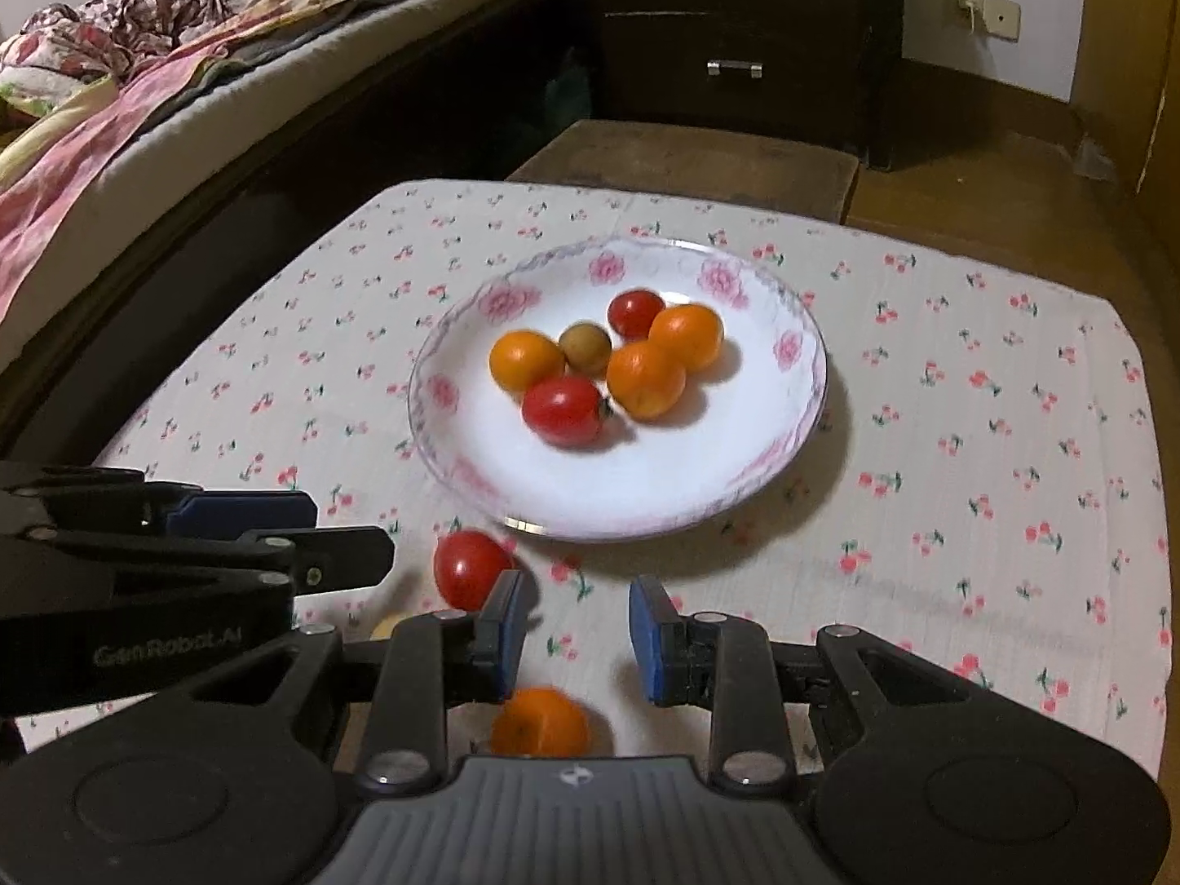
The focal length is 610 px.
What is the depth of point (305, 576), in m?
0.159
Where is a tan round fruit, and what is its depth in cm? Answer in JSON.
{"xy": [585, 345], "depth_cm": 28.4}
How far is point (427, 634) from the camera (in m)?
0.090
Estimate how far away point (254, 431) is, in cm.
32.3
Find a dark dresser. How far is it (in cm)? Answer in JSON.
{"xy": [739, 6], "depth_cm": 76.9}
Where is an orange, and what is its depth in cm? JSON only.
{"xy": [539, 720], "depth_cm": 18.3}
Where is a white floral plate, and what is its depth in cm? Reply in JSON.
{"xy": [739, 426], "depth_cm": 26.2}
